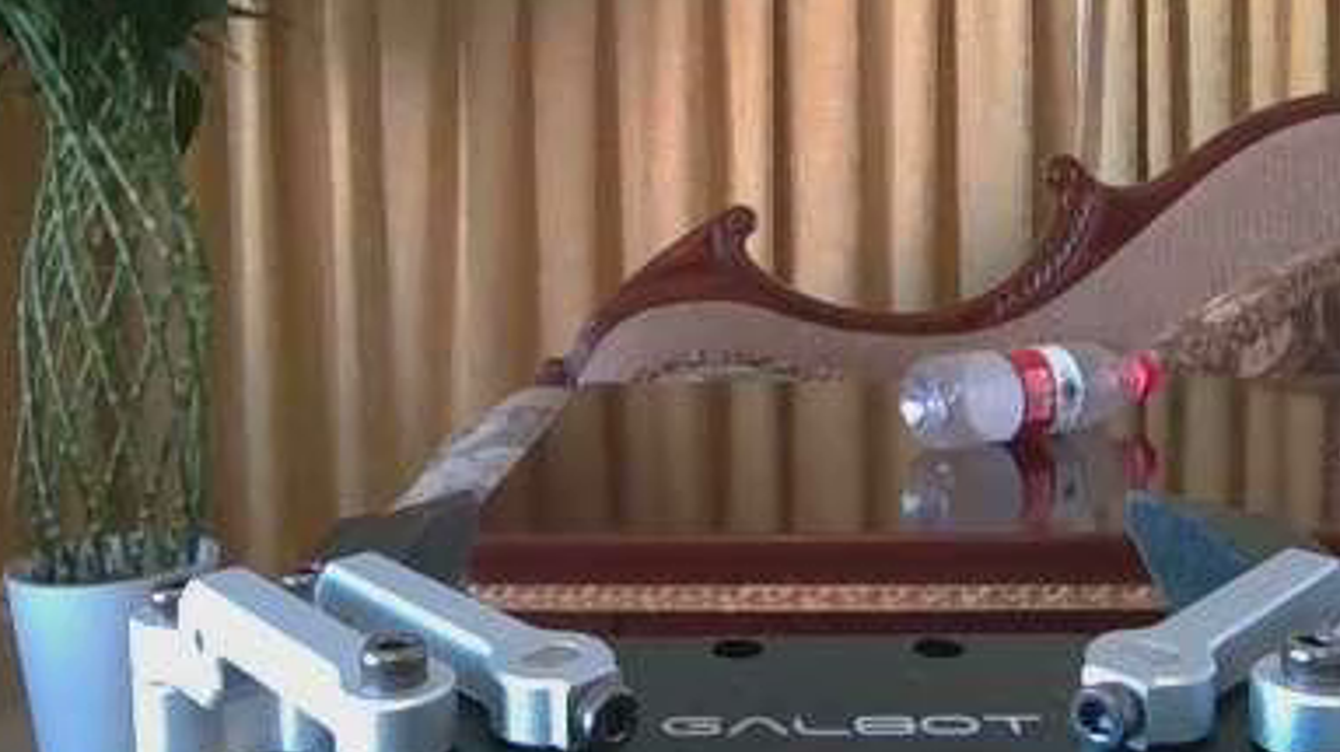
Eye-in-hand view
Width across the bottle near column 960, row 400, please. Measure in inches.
2.2 in
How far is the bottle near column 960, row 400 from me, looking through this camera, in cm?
91.5 cm
